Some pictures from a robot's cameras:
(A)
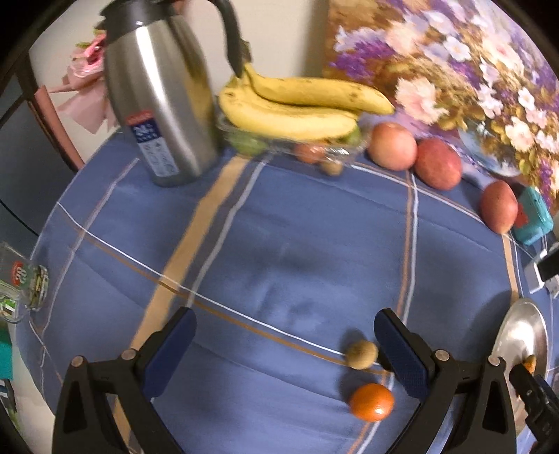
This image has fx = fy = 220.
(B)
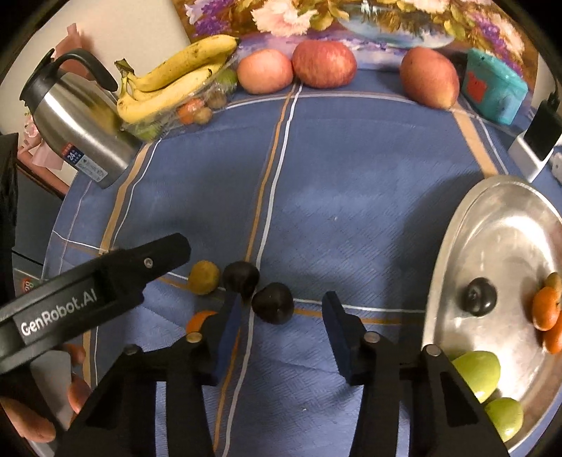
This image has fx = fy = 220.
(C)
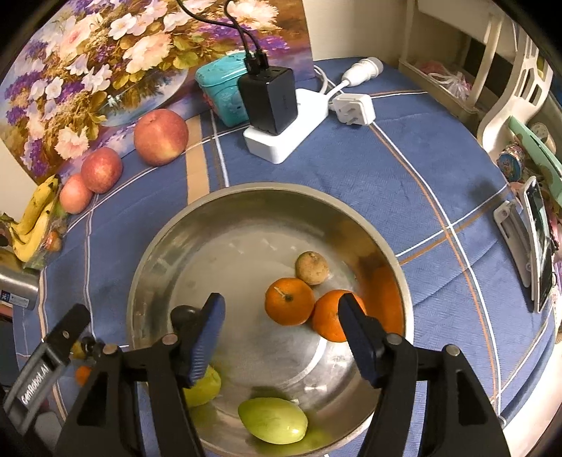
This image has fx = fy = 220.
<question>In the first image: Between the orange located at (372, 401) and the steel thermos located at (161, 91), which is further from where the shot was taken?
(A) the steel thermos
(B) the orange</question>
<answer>A</answer>
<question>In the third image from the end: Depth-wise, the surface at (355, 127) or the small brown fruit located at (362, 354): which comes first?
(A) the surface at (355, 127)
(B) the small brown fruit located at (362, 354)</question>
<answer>B</answer>
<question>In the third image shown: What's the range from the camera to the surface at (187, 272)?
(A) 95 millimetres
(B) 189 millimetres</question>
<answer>B</answer>
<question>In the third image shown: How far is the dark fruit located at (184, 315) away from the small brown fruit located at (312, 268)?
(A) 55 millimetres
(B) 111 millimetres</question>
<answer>B</answer>
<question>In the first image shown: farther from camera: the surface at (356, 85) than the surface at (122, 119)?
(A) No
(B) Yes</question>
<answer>B</answer>
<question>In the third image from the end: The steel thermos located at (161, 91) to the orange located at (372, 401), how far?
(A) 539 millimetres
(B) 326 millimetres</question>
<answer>B</answer>
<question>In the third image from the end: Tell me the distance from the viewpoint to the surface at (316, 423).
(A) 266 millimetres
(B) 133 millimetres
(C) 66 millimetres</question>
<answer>B</answer>
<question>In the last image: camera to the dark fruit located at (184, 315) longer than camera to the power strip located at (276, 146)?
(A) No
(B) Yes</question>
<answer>A</answer>
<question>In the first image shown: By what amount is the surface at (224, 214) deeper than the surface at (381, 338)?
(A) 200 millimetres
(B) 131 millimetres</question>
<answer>B</answer>
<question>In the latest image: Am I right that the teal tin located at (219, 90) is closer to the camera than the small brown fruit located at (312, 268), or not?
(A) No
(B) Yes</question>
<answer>A</answer>
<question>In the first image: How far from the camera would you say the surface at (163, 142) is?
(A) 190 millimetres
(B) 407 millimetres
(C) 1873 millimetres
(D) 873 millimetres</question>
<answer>A</answer>
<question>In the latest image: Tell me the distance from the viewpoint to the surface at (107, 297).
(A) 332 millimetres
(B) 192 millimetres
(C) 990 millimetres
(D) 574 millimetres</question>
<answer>B</answer>
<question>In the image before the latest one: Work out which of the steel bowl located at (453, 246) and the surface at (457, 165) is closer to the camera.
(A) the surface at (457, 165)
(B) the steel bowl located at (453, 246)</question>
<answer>B</answer>
